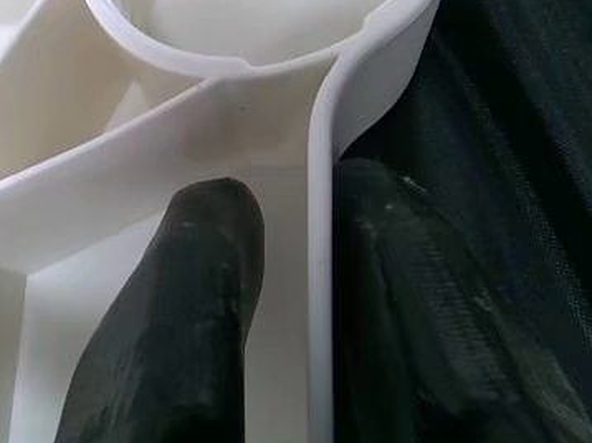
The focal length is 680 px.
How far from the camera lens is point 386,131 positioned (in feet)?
0.393

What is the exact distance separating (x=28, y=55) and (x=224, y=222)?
0.060 m

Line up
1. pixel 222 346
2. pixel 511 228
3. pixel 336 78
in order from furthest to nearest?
pixel 511 228
pixel 336 78
pixel 222 346

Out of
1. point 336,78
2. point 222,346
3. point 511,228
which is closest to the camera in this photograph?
point 222,346

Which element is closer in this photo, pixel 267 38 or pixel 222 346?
pixel 222 346

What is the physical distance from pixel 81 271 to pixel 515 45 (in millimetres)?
86

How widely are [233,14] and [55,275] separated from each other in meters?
0.059

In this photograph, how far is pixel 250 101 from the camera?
9.0 cm

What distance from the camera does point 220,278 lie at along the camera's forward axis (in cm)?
6.8

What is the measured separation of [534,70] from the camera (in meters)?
0.116

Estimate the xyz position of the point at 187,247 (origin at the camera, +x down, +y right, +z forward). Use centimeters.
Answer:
(0.3, -1.2, 7.1)

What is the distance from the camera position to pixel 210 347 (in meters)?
0.062

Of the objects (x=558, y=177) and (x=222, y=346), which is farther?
(x=558, y=177)

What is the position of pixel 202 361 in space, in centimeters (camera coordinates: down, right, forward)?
(1.2, -0.8, 6.0)

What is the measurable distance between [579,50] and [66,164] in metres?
0.089

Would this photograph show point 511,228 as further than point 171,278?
Yes

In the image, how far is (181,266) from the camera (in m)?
0.069

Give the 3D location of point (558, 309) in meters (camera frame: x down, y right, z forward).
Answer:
(0.013, 0.040, 0.111)

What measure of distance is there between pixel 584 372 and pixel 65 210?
3.27 inches

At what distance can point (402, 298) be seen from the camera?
0.066 m

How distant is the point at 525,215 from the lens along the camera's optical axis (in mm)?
114

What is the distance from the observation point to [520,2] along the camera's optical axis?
0.392ft

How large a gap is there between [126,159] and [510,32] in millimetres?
69
